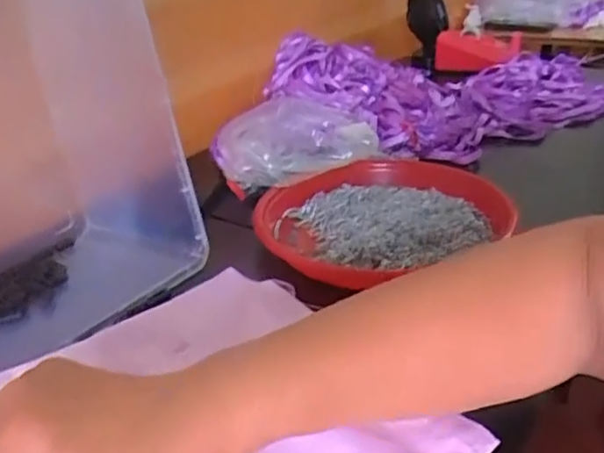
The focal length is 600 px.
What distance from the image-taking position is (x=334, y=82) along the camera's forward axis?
0.84m

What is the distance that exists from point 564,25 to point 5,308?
55.96 inches

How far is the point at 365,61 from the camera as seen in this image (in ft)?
2.96

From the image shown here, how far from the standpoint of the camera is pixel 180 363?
42.8 centimetres

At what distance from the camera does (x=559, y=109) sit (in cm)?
85.8

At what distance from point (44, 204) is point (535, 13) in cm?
135.4

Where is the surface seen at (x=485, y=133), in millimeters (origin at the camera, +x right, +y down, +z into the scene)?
(239, -122, 787)

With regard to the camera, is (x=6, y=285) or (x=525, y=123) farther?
(x=525, y=123)

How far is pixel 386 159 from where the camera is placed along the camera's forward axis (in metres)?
0.67

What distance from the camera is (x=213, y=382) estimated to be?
273 mm

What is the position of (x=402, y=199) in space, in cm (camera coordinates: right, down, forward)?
(9.8, -2.6, 59.0)

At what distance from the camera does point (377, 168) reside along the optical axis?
0.66 m

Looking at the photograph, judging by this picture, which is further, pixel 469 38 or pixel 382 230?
pixel 469 38

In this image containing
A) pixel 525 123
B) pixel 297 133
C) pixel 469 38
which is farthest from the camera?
pixel 469 38

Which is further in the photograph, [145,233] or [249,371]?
[145,233]

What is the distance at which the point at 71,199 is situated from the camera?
0.60 meters

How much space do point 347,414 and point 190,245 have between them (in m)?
0.29

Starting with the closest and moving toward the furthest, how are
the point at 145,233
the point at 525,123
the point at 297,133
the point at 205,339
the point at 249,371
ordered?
1. the point at 249,371
2. the point at 205,339
3. the point at 145,233
4. the point at 297,133
5. the point at 525,123

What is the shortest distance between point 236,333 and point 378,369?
16.6cm

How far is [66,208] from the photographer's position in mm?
600

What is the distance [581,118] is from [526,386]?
638 mm

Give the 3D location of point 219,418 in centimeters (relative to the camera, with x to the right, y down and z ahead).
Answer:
(-3.7, 8.4, 26.6)
